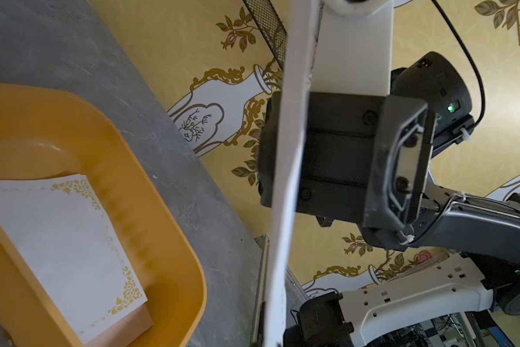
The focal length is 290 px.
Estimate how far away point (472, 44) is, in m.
0.582
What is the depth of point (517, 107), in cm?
61.4
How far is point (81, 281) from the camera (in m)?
0.259
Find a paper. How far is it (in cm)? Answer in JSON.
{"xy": [51, 217], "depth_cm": 26.2}
